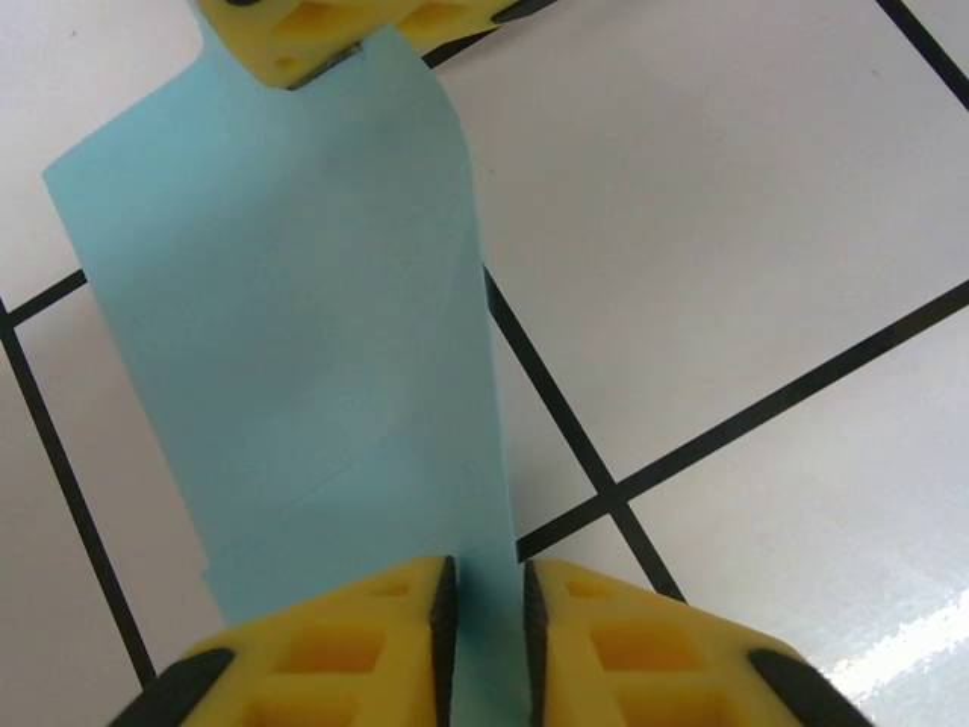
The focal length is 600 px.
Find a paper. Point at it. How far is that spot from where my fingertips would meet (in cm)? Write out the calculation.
Where the fingertips would meet: pixel (490, 585), depth ≈ 9.4 cm
Paper: pixel (274, 241), depth ≈ 13.1 cm
Forward = object depth - fingertip depth = 13.1 - 9.4 = 3.7 cm
Right of the fingertips ≈ -4.7 cm
Down from the fingertips ≈ -6.2 cm
Straight-line distance = sqrt(forward^2 + right^2 + down^2) = sqrt(3.7^2 + (-4.7)^2 + (-6.2)^2) = 8.6 cm
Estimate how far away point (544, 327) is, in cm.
12.1
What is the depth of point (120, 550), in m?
0.126
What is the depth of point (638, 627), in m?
0.070
